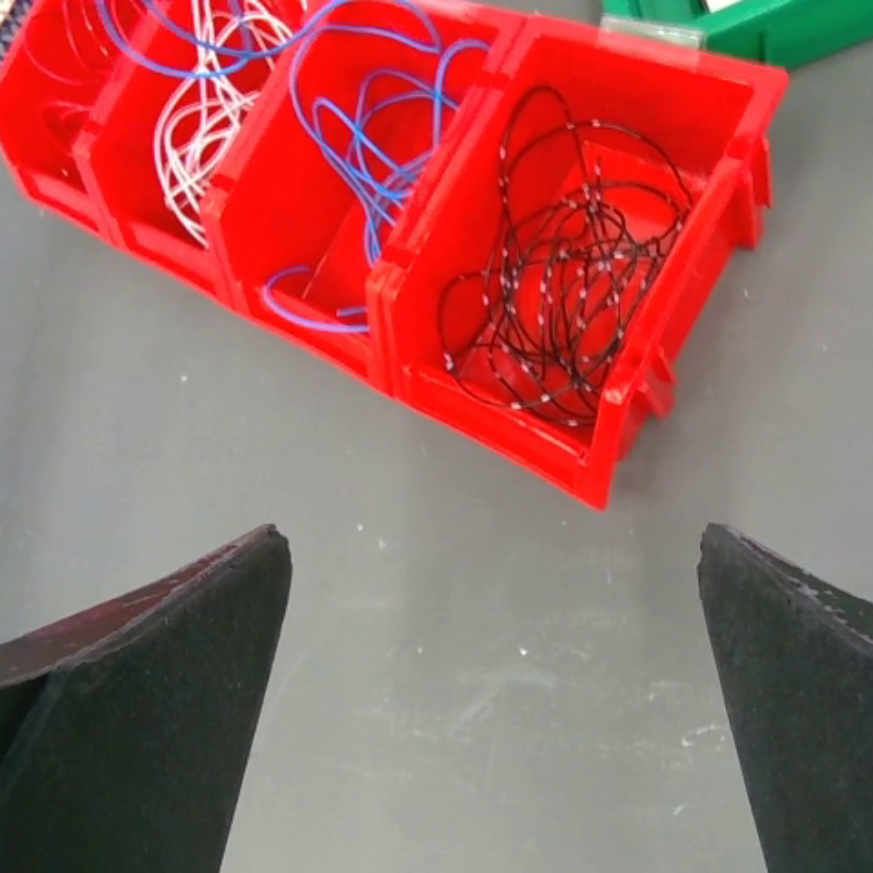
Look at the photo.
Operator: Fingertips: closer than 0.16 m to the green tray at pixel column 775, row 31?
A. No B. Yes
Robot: A
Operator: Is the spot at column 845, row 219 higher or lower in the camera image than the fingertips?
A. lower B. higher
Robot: B
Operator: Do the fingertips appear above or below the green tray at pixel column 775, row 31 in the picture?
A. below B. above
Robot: A
